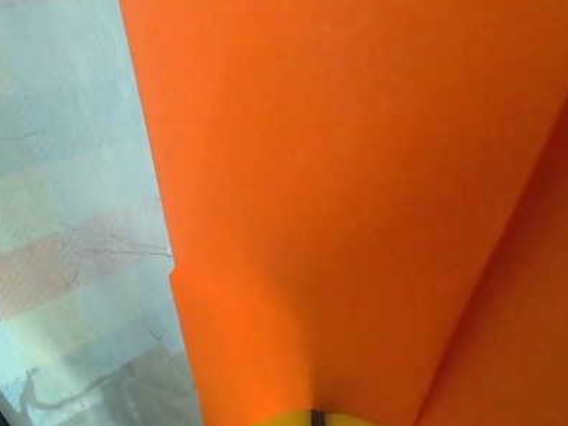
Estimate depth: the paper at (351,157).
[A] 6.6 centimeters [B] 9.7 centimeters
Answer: [A]
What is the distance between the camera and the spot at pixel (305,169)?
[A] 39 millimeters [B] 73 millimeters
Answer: [B]
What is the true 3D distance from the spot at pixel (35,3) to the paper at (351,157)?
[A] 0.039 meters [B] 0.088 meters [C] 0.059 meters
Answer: [B]
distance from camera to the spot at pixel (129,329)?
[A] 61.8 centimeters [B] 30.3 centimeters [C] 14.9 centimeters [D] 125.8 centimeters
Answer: [C]
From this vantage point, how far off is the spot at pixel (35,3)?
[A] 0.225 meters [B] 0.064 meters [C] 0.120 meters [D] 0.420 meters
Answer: [C]
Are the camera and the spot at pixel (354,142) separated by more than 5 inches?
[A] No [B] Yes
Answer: [A]
